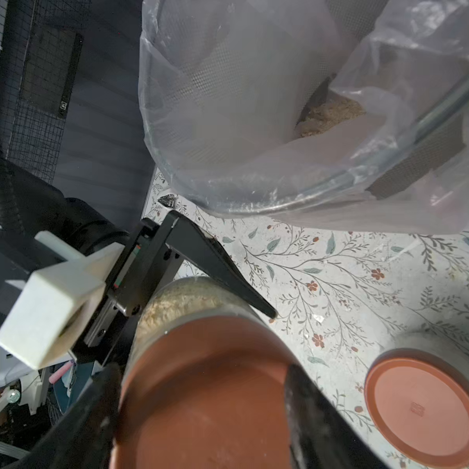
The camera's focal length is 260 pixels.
how far till the fingertips are even with the lid at pixel x=424, y=404
[A] 76 millimeters
[B] 39 millimeters
[A] 76 millimeters
how much left or right till im lined up with the lid at pixel x=424, y=404
[A] 184 millimeters to the right
[B] 184 millimeters to the left
[A] 184 millimeters to the right
Per the end effector's camera, does it need to go up or down to point at the lid at pixel x=424, y=404?
[A] up
[B] down
[B] down
